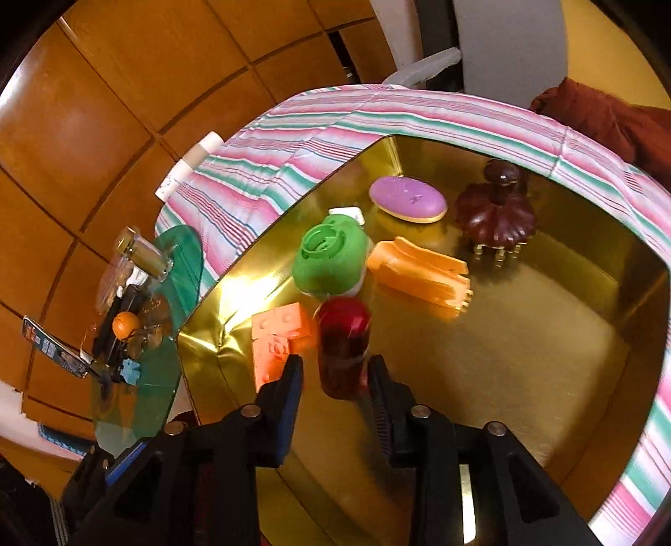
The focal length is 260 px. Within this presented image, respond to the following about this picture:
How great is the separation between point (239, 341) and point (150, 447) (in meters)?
0.16

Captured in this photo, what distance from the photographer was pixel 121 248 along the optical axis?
10.77 inches

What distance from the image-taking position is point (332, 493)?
12.8cm

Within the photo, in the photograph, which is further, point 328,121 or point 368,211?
point 328,121

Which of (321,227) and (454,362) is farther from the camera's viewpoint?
(321,227)

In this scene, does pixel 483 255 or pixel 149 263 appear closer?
pixel 483 255

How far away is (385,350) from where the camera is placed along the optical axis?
16.3cm

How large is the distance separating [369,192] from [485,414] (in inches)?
7.70

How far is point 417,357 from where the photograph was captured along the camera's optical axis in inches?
6.00

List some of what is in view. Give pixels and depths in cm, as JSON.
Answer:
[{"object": "red bottle", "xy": [344, 345], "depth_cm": 10.5}, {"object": "orange blocks", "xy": [275, 336], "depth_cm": 17.3}, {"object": "gold tray", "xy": [545, 357], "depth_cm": 11.5}]

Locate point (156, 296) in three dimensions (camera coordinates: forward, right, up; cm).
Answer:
(33.4, -27.6, -0.5)

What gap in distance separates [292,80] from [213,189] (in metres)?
0.63

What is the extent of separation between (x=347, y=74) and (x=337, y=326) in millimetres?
1189

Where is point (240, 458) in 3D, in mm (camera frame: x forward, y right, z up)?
(56, -25, -45)

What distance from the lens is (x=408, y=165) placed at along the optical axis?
21.9 centimetres

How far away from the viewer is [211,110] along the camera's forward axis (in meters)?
0.58

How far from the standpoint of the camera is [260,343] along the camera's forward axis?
172 mm

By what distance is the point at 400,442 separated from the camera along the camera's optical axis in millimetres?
64
